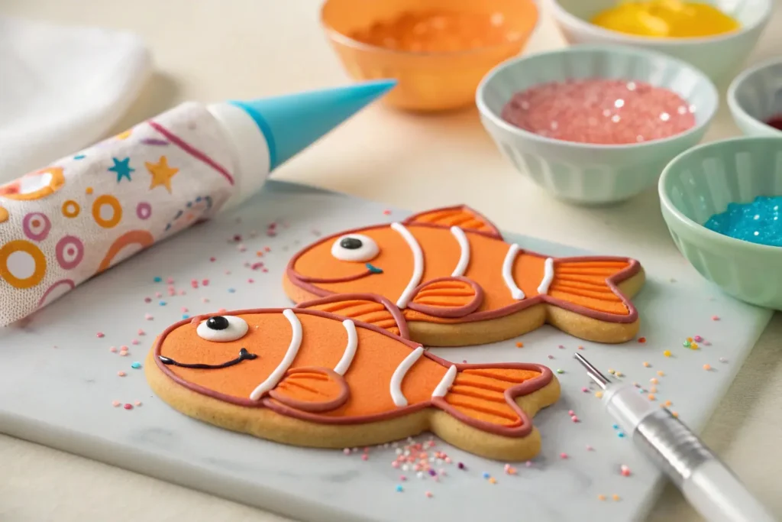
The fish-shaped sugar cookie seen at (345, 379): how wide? 4.0 cm
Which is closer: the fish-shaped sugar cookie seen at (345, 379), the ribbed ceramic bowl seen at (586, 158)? The fish-shaped sugar cookie
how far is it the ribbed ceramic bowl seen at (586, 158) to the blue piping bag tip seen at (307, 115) 9.5 cm
